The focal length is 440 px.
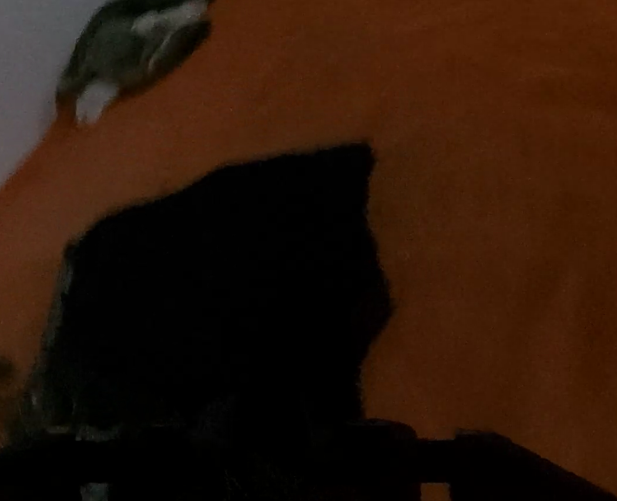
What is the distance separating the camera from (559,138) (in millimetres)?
259

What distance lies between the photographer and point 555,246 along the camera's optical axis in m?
0.218

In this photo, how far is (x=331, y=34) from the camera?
0.495 metres

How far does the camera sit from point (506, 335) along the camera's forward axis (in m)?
0.204

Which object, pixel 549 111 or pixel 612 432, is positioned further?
pixel 549 111

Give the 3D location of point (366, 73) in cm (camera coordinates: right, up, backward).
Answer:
(5.9, 17.5, -40.5)

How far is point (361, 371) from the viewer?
0.719 ft

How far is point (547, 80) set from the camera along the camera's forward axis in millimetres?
294

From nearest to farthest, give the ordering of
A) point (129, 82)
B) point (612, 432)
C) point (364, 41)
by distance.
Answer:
1. point (612, 432)
2. point (364, 41)
3. point (129, 82)

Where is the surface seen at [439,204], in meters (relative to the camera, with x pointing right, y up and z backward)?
(0.083, 0.031, -0.270)

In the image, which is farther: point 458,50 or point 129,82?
point 129,82

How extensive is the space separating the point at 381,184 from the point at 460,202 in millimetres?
60

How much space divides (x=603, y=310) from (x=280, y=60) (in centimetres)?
45.6

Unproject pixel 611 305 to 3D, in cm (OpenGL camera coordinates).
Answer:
(15.5, -2.2, -18.4)

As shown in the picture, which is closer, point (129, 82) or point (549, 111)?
point (549, 111)

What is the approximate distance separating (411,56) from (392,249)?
237mm

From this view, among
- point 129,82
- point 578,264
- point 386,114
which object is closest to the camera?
point 578,264

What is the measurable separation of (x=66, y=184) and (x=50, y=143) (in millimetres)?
309

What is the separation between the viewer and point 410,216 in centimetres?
27.4

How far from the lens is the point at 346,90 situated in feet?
1.320

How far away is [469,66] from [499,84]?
4.1 cm

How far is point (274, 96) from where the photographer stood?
1.508ft

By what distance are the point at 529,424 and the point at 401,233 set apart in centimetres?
13.8
